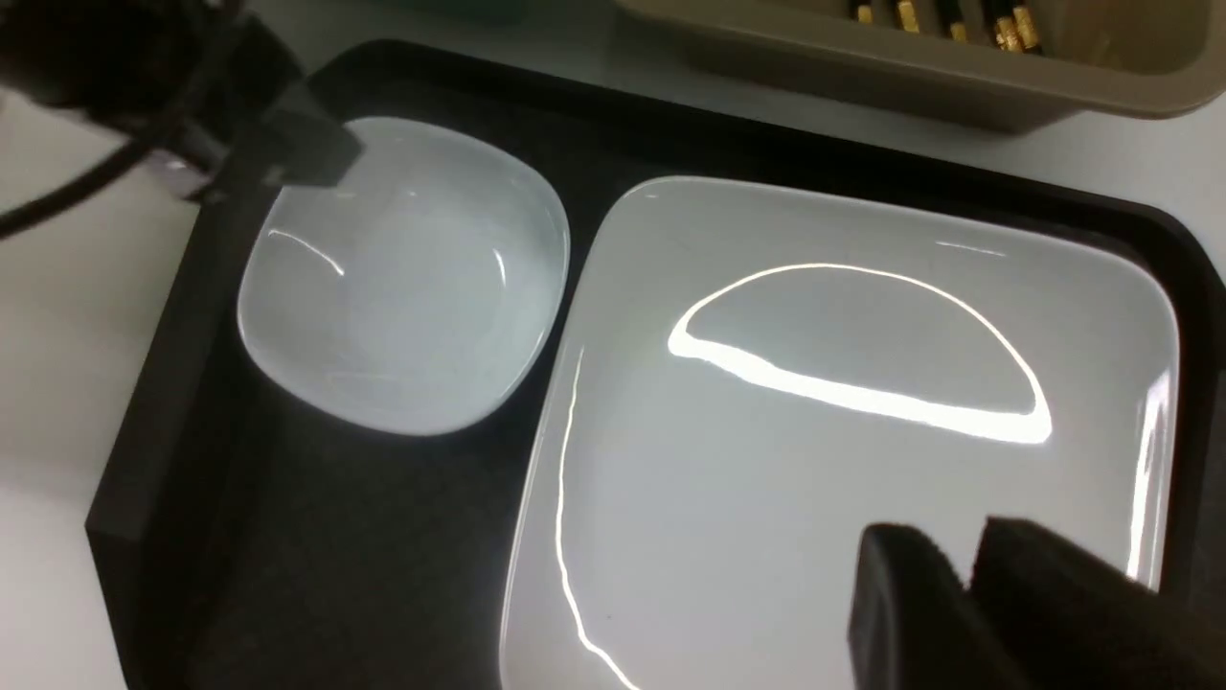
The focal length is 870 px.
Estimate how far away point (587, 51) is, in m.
0.404
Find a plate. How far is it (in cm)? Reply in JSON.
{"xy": [849, 362], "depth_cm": 36.4}
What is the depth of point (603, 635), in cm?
34.5
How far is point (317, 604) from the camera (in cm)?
35.4
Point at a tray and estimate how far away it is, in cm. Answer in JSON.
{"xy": [300, 535], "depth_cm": 36.1}
